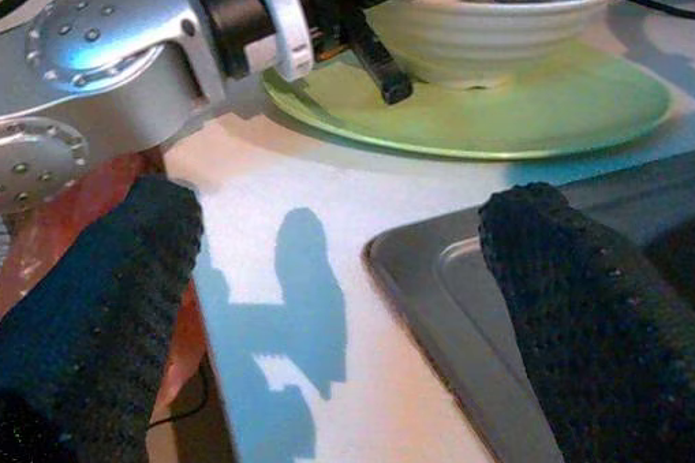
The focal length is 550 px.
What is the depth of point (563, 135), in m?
0.28
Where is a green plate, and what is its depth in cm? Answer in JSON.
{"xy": [583, 100], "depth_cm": 30.8}
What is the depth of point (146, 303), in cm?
7.7
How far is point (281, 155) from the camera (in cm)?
28.9
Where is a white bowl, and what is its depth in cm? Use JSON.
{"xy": [452, 41], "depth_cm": 28.9}
